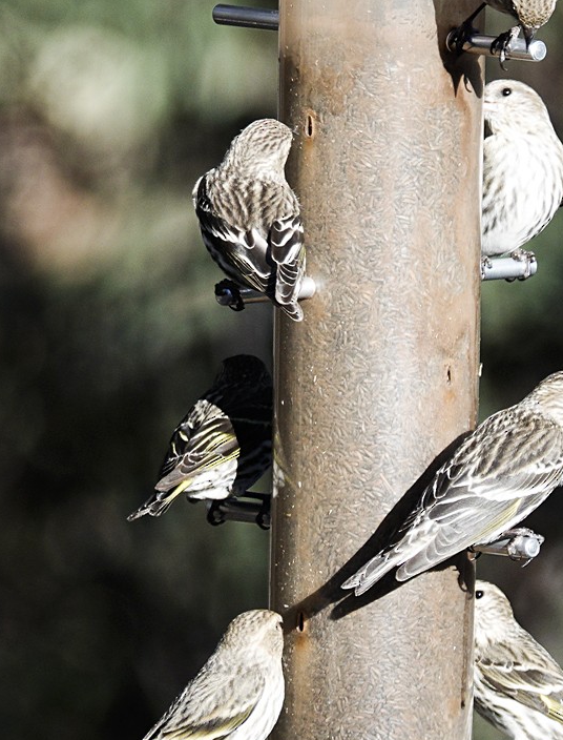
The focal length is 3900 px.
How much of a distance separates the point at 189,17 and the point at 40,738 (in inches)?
105

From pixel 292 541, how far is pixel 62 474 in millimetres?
4694

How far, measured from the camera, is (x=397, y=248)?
613cm

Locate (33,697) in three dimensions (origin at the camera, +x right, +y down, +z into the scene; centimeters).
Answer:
(-74, 97, 1160)

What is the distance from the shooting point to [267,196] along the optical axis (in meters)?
6.21

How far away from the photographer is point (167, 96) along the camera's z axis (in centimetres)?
1002

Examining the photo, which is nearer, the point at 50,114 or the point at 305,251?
the point at 305,251

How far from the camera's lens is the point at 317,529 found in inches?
240

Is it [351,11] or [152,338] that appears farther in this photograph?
[152,338]

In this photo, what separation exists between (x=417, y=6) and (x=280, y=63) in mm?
347

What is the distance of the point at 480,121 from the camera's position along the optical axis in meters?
6.40

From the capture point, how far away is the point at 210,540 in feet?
36.2

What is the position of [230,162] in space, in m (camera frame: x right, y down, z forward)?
(-0.08, -0.34, 6.47)

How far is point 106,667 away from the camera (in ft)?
37.0

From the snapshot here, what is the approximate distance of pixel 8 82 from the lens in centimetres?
1033

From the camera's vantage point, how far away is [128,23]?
32.6 ft

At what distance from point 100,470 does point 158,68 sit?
4.19 feet

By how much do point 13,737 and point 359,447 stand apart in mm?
5893

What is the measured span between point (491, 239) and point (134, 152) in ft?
10.0

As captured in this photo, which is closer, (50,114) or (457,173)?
(457,173)

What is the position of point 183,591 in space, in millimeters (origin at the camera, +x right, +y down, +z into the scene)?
(-277, 624, 11006)
